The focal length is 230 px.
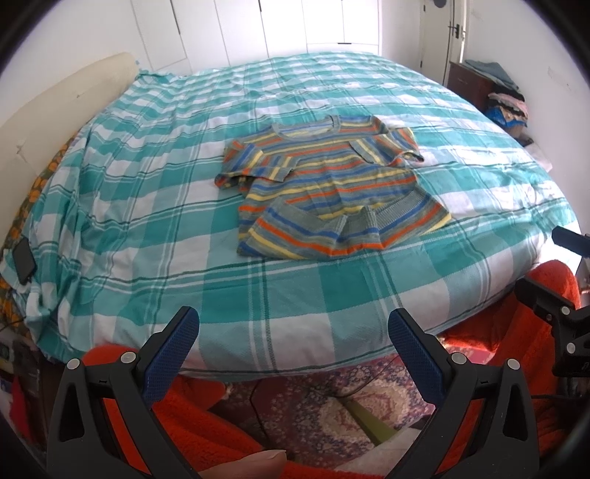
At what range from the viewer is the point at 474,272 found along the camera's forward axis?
26.8 centimetres

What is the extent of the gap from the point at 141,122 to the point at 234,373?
100.7 centimetres

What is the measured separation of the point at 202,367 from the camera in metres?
0.270

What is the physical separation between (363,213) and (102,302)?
1.641ft

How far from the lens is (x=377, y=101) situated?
642 millimetres

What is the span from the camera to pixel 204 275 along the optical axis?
0.347 metres

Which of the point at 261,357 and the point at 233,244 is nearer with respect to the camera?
the point at 261,357

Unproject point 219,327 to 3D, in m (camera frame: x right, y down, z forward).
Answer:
(-0.098, 0.114, 0.285)

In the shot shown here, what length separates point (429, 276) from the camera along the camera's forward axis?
28.7 cm

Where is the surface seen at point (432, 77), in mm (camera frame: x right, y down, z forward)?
(1894, -2244, 1994)

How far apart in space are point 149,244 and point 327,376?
633 millimetres

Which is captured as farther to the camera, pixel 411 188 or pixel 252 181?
pixel 252 181

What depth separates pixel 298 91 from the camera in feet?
2.502

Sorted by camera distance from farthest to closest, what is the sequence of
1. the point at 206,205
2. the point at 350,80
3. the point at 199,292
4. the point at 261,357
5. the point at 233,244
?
the point at 350,80
the point at 206,205
the point at 233,244
the point at 199,292
the point at 261,357

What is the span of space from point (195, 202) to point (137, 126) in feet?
2.061

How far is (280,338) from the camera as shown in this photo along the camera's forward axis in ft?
0.899

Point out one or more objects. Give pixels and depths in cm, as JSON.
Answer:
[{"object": "teal-and-white checked cotton sheet", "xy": [155, 206], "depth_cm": 47.0}]

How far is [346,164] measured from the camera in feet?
1.535
